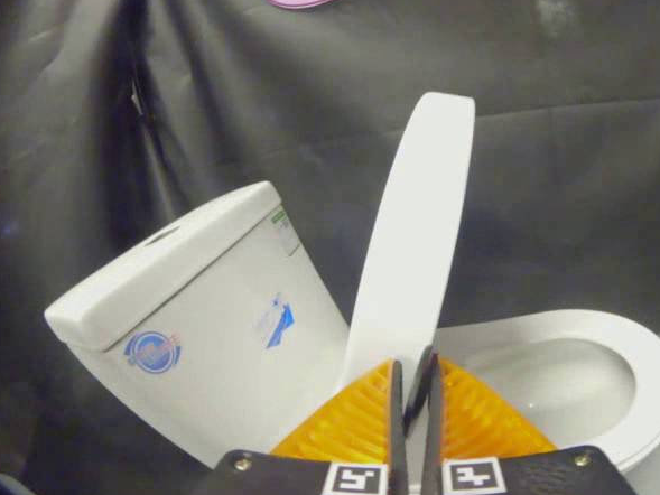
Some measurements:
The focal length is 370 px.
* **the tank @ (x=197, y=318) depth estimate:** 104mm
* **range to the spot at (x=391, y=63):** 181mm
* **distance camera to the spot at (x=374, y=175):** 217mm
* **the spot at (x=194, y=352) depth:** 99mm
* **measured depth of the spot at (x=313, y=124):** 215mm
